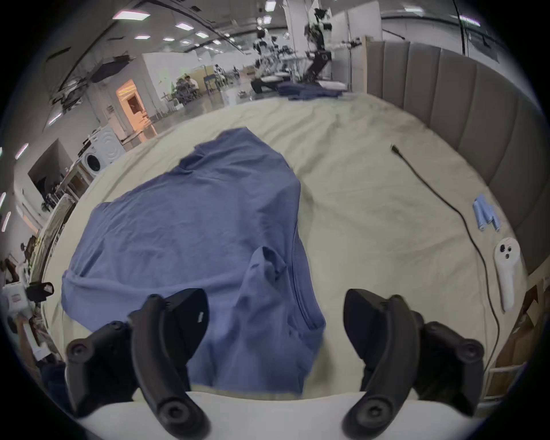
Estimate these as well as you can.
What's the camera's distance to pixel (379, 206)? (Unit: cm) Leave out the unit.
20.0
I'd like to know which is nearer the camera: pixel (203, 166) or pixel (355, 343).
pixel (355, 343)
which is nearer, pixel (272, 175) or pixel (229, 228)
pixel (229, 228)
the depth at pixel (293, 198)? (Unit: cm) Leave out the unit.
21.3
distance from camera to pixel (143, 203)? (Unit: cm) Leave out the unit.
28.7
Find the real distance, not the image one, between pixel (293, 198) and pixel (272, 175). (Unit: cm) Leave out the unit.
6.6
